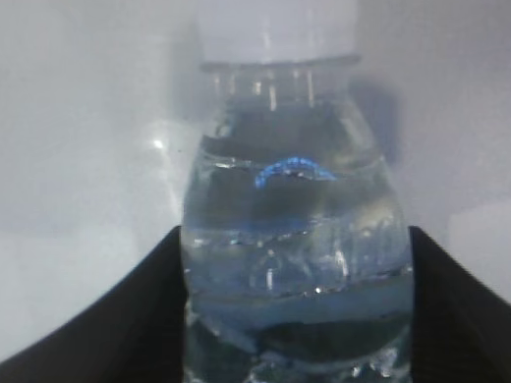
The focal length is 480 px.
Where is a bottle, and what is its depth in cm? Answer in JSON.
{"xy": [293, 285], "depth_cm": 8.7}
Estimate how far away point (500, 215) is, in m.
0.136
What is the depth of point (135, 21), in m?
0.124
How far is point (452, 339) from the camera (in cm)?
8.2
